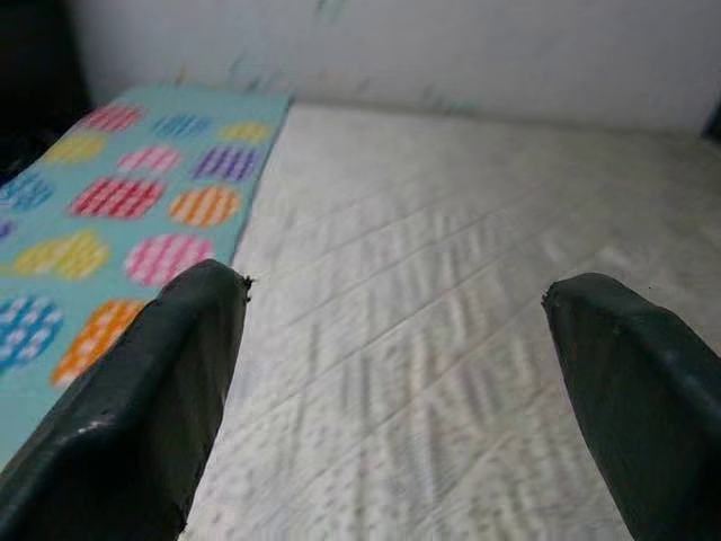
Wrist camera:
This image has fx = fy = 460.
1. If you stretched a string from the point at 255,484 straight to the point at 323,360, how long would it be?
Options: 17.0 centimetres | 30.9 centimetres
17.0 centimetres
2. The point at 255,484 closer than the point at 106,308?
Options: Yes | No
Yes
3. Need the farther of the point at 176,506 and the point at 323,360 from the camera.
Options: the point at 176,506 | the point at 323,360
the point at 323,360
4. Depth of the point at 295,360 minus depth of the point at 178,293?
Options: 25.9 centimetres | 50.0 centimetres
50.0 centimetres
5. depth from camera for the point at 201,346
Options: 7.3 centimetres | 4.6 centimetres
7.3 centimetres
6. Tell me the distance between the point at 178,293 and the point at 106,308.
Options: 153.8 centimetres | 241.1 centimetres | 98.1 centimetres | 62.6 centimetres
62.6 centimetres
